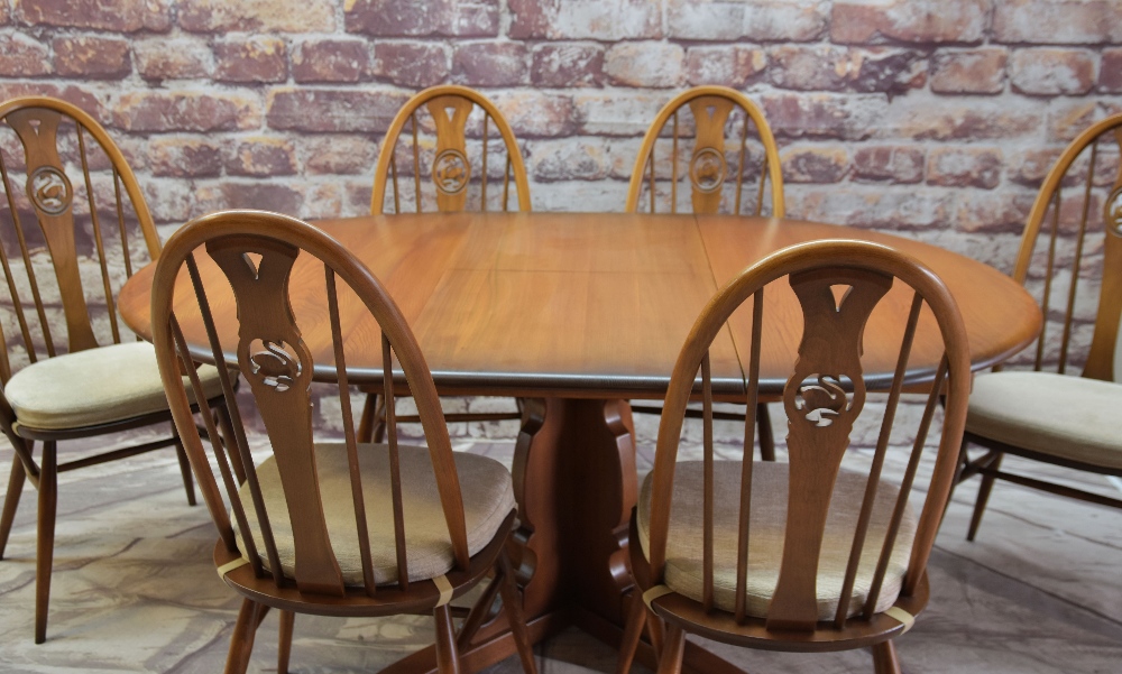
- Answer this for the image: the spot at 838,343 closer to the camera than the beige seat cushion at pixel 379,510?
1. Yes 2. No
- 1
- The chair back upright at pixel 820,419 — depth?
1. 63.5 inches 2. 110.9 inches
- 1
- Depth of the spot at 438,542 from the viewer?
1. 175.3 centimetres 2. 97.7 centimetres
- 1
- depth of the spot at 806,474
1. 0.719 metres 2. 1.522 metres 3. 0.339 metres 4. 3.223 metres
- 2
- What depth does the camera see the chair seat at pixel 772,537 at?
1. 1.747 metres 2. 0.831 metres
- 1
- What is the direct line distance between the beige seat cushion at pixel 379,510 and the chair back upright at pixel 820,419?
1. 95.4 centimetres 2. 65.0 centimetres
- 2
